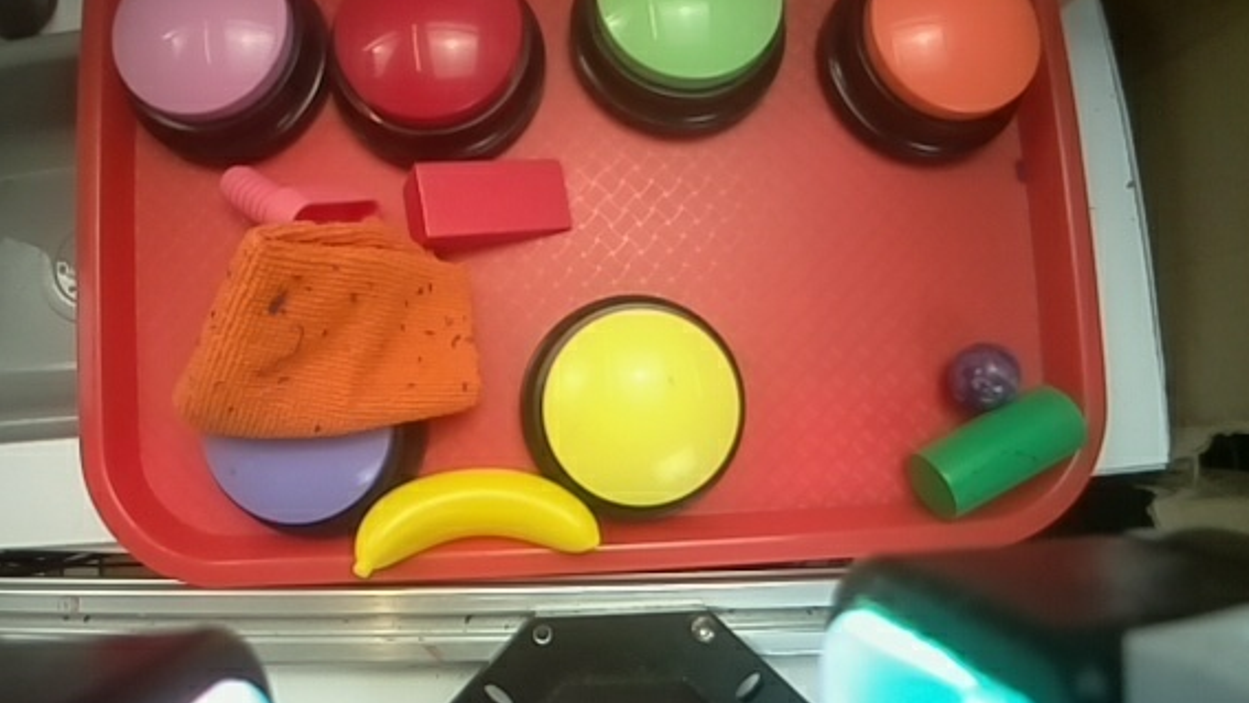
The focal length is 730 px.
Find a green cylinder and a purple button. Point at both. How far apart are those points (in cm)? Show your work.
Green cylinder: pixel (996, 455), depth ≈ 27.0 cm
Purple button: pixel (298, 472), depth ≈ 27.8 cm
Offset across the image ≈ 26.7 cm
Depth offset = 27.8 − 27.0 = 0.8 cm
Distance = √(offset across the image² + depth offset²) = √(26.7² + 0.8²) = 26.7 cm
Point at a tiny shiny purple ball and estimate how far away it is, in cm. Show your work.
Location: (983, 377)
Opposite edges: (948, 394), (1015, 360)
Apparent size = √((1015 − 948)² + (394 − 360)²) = 75 px
Physical size ≈ 2.7 cm
Distance = focal length × physical size ÷ apparent size = 730 × 2.7 ÷ 75 = 26.3 cm
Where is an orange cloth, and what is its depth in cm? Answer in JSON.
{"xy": [331, 338], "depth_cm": 24.1}
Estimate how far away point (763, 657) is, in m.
0.295
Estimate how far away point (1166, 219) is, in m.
0.308
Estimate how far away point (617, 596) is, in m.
0.294
